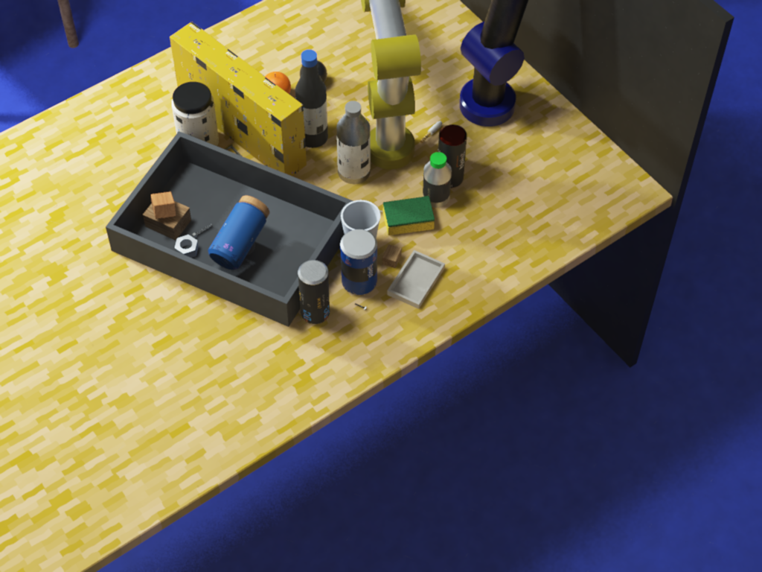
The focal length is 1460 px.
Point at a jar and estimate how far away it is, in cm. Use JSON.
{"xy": [239, 232], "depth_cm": 266.0}
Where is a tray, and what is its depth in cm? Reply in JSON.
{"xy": [416, 279], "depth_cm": 270.5}
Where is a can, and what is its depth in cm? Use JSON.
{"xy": [314, 291], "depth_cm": 256.1}
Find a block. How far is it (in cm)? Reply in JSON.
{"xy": [163, 205], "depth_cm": 270.0}
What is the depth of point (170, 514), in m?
2.43
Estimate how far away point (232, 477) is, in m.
2.48
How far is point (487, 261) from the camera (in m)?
2.73
